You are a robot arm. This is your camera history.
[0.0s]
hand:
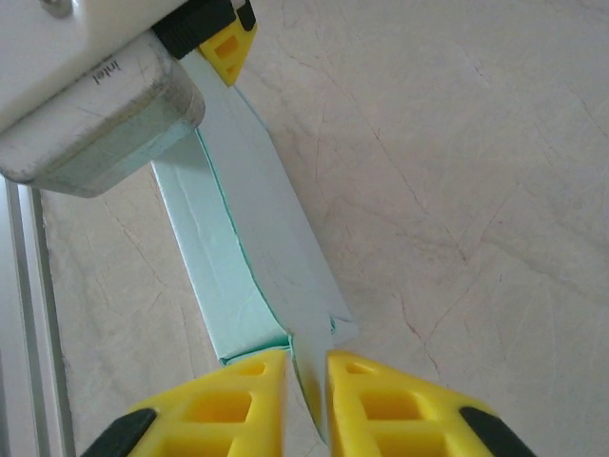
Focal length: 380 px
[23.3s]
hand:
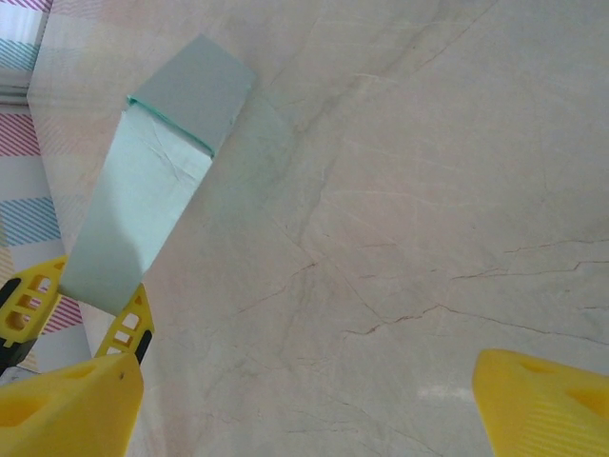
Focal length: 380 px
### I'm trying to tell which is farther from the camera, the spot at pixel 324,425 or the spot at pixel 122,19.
The spot at pixel 122,19.

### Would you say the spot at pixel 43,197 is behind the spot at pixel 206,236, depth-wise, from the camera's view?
Yes.

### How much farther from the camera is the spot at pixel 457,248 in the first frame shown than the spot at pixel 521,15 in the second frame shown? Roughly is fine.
9 centimetres.

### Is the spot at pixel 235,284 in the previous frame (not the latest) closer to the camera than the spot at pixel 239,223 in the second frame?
Yes.

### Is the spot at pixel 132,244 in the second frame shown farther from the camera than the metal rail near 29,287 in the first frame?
No.

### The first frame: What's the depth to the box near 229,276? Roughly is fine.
13 centimetres.

